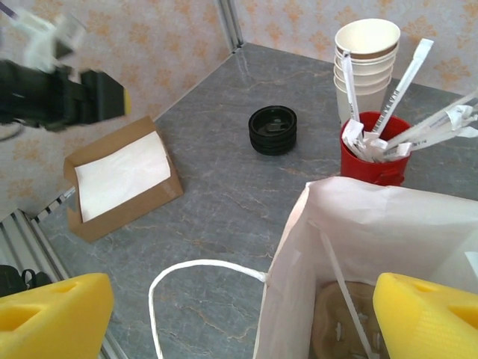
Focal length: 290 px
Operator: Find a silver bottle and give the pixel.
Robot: No silver bottle visible
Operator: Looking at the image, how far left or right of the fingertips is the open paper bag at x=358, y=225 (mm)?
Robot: right 88
